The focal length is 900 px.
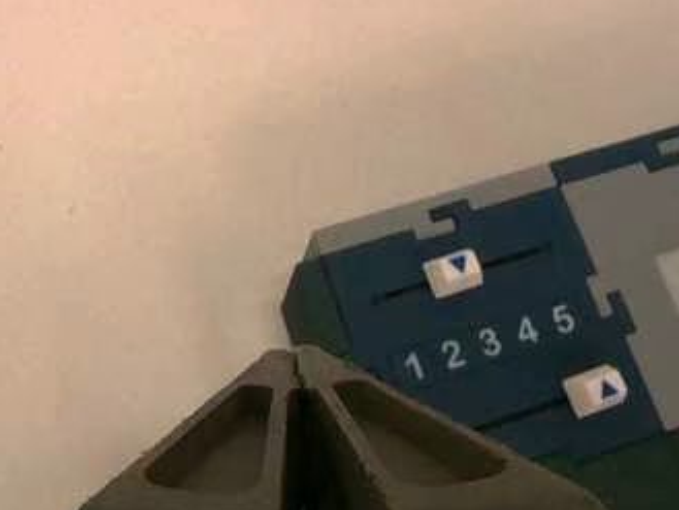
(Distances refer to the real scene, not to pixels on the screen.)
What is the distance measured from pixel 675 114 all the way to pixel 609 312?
0.571 feet

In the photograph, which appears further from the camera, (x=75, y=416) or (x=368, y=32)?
(x=368, y=32)

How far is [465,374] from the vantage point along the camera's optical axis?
33.7cm

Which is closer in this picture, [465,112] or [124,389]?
[124,389]

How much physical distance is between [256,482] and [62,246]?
34.5 centimetres

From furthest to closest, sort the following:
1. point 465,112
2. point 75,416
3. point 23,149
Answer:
1. point 465,112
2. point 23,149
3. point 75,416

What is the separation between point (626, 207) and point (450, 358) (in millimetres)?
95

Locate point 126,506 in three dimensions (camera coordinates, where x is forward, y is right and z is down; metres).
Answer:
(0.085, -0.021, 0.024)

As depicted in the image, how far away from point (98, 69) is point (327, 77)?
0.117 meters

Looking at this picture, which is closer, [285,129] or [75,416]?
[75,416]

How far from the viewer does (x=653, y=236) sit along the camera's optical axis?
364mm

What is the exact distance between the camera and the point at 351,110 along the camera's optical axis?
455 millimetres

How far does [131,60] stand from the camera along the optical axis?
0.446 metres

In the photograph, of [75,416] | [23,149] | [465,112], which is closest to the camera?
[75,416]

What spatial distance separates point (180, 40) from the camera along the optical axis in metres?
0.453

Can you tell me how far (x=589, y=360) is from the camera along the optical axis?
34.6 cm

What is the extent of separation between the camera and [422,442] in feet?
0.334

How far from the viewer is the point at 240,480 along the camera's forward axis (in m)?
0.092

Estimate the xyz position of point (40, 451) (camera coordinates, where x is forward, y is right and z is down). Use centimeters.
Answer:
(38.9, -13.4, 8.8)

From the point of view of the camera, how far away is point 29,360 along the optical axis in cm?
39.9

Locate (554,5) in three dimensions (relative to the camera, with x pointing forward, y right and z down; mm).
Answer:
(489, 113, -134)

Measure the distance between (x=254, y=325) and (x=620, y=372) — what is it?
0.526ft

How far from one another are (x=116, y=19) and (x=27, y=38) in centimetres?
4.7
